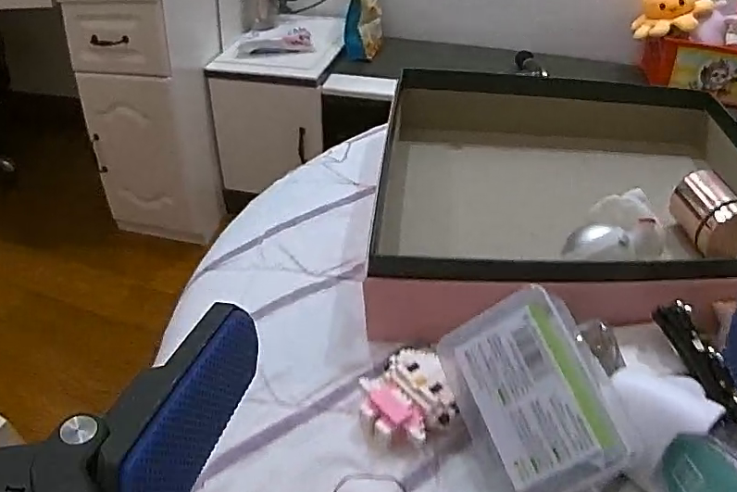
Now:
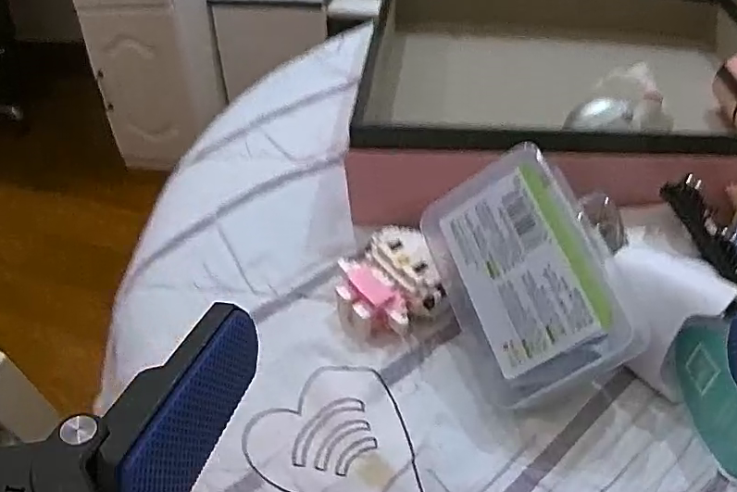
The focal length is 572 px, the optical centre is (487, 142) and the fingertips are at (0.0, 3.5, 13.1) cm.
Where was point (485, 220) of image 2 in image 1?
[497, 352]
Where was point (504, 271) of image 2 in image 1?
[514, 398]
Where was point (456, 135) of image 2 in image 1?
[468, 267]
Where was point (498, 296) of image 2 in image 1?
[508, 419]
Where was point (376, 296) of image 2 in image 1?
[396, 413]
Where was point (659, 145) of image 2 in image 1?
[652, 272]
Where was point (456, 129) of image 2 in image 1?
[468, 261]
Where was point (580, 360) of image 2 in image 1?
[581, 473]
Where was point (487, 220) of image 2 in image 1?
[499, 352]
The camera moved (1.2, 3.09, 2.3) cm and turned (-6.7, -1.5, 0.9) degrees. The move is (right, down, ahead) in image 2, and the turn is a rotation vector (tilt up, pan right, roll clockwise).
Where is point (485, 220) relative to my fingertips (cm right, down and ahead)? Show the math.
In image 1: (497, 352)
Lens distortion: too large to triangulate
Estimated depth: about 21.5 cm
Right of the camera = (x - centre x) * depth / focal length = (485 - 487) * 21.5 / 572 = -0.1 cm
Down from the camera = (y - centre y) * depth / focal length = (220 - 142) * 21.5 / 572 = 2.9 cm
From the fingertips = (right, down, depth) - fingertips = (-0.1, 2.9, 21.5) - (0.0, 3.5, 13.1) = (-0.1, -0.6, 8.4) cm
If I closed now, would that point be between the fingertips? no
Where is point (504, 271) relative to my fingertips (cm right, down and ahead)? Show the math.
In image 1: (514, 398)
Lens distortion: too large to triangulate
Estimated depth: about 20.3 cm
Right of the camera = (x - centre x) * depth / focal length = (504 - 487) * 20.3 / 572 = 0.6 cm
Down from the camera = (y - centre y) * depth / focal length = (271 - 142) * 20.3 / 572 = 4.6 cm
From the fingertips = (right, down, depth) - fingertips = (0.6, 4.6, 20.3) - (0.0, 3.5, 13.1) = (0.6, 1.1, 7.2) cm
If I closed now, would that point be between the fingertips? no
